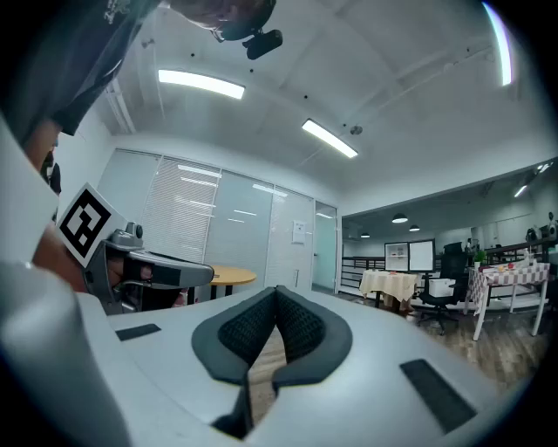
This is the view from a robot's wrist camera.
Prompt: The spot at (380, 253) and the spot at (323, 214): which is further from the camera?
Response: the spot at (380, 253)

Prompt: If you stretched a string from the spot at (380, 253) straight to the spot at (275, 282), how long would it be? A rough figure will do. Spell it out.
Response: four hundred thirty-six centimetres

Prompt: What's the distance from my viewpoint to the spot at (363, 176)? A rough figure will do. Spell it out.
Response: three hundred three centimetres

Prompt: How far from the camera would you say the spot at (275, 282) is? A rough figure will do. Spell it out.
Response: two hundred thirty-three centimetres

